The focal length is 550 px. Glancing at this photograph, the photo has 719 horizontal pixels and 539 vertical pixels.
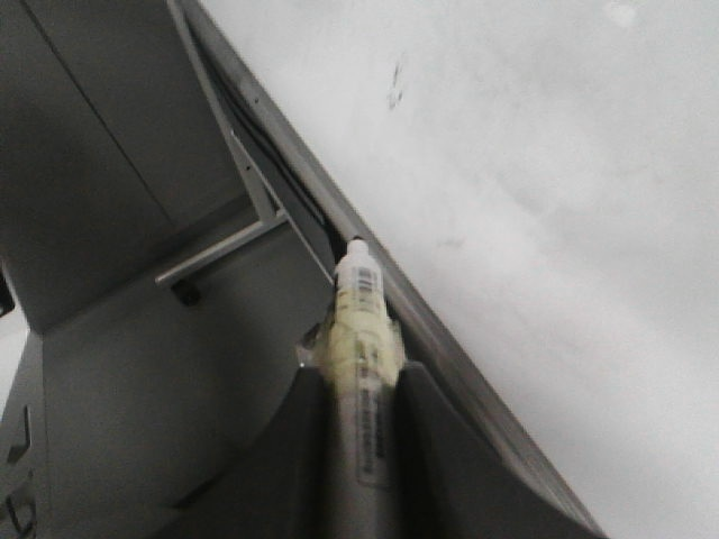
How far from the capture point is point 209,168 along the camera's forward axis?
4.027 feet

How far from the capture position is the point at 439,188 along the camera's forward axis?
30.6 cm

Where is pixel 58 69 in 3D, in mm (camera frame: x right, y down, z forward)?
(-501, -310, 911)

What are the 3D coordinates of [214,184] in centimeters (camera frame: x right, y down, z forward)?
(-34.5, -16.8, 126.8)

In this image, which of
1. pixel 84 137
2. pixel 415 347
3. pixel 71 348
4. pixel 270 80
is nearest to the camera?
pixel 415 347

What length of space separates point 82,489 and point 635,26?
1320 mm

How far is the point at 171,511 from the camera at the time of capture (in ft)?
3.168

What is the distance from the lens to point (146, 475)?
3.819ft

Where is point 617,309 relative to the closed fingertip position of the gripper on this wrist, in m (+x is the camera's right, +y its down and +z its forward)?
(0.110, -0.009, 0.124)

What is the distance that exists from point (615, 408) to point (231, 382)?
3.508 feet

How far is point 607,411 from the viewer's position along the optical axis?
0.249 meters

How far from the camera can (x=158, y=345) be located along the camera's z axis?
130.4 cm

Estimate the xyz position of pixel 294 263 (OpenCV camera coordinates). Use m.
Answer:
(-0.161, 0.013, 1.278)

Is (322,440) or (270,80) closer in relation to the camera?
(322,440)

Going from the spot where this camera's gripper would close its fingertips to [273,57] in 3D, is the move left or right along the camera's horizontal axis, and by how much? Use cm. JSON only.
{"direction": "left", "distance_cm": 6.7}

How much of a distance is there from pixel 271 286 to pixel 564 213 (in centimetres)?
107.1

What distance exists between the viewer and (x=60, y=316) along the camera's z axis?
138.5 centimetres

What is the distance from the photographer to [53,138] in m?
1.011

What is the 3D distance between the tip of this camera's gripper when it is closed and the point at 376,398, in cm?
1.2

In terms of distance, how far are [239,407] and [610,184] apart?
3.535ft

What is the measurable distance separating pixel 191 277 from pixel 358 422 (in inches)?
52.30

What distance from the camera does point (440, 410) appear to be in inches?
3.64

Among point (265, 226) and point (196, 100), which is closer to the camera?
point (196, 100)

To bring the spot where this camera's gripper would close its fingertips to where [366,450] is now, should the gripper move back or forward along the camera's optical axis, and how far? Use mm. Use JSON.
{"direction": "back", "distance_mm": 23}

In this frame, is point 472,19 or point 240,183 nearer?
point 472,19

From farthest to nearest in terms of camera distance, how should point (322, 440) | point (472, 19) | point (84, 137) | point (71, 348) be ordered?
point (71, 348), point (84, 137), point (472, 19), point (322, 440)
